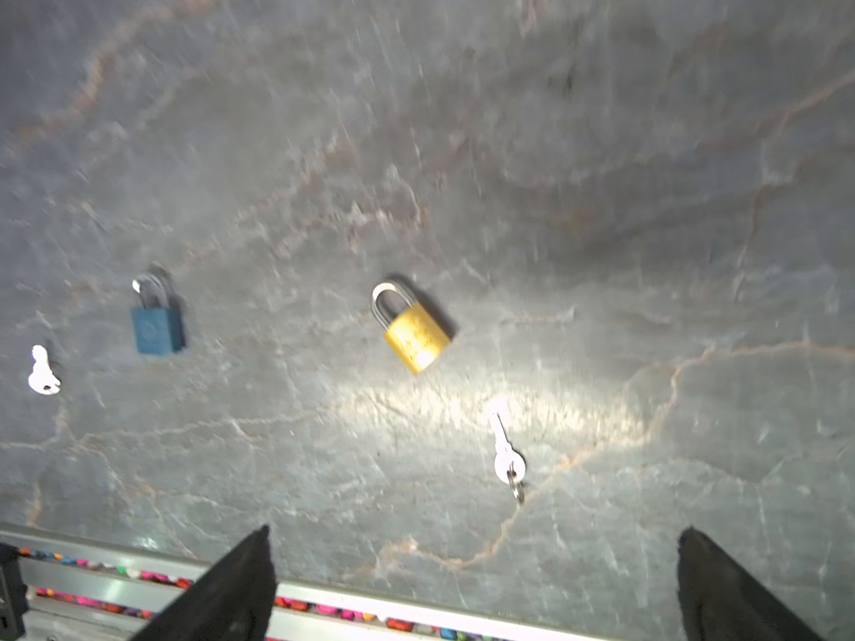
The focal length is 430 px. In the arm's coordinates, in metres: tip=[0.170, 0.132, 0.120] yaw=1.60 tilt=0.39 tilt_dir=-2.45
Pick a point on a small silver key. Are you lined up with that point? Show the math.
Small silver key: at (508, 462)
Going straight down, the gripper lands at: (529, 386)
Offset right in the image: about -0.009 m
Offset up in the image: about -0.038 m
Image right, in the arm's axes = (cos(yaw), sin(yaw)) = (cos(1.60), sin(1.60)) = (-0.029, 1.000)
Image up, in the arm's axes = (-sin(yaw), cos(yaw)) = (-1.000, -0.029)
Move = offset right * image right + offset up * image up = -0.009 * (-0.029, 1.000) + (-0.038) * (-1.000, -0.029) = (0.038, -0.008) m
New position = tip + move = (0.170, 0.132) + (0.038, -0.008) = (0.208, 0.124) m
Distance to move = sqrt(0.038^2 + (-0.008)^2) = 0.039 m
Lined up (within 0.02 m)? 0.039 >= 0.02, so no
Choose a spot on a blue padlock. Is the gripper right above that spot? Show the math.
Blue padlock: at (156, 314)
Going straight down, the gripper lands at: (529, 386)
Offset right in the image: about -0.202 m
Offset up in the image: about 0.026 m
Image right, in the arm's axes = (cos(yaw), sin(yaw)) = (cos(1.60), sin(1.60)) = (-0.029, 1.000)
Image up, in the arm's axes = (-sin(yaw), cos(yaw)) = (-1.000, -0.029)
Move = offset right * image right + offset up * image up = -0.202 * (-0.029, 1.000) + 0.026 * (-1.000, -0.029) = (-0.020, -0.203) m
New position = tip + move = (0.170, 0.132) + (-0.020, -0.203) = (0.150, -0.071) m
Distance to move = sqrt((-0.020)^2 + (-0.203)^2) = 0.204 m
Lined up (within 0.02 m)? 0.204 >= 0.02, so no
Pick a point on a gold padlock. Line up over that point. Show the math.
Gold padlock: at (415, 335)
Going straight down, the gripper lands at: (529, 386)
Offset right in the image: about -0.050 m
Offset up in the image: about 0.023 m
Image right, in the arm's axes = (cos(yaw), sin(yaw)) = (cos(1.60), sin(1.60)) = (-0.029, 1.000)
Image up, in the arm's axes = (-sin(yaw), cos(yaw)) = (-1.000, -0.029)
Move = offset right * image right + offset up * image up = -0.050 * (-0.029, 1.000) + 0.023 * (-1.000, -0.029) = (-0.022, -0.051) m
New position = tip + move = (0.170, 0.132) + (-0.022, -0.051) = (0.148, 0.081) m
Distance to move = sqrt((-0.022)^2 + (-0.051)^2) = 0.056 m
Lined up before moving (within 0.02 m)? 0.056 >= 0.02, so no
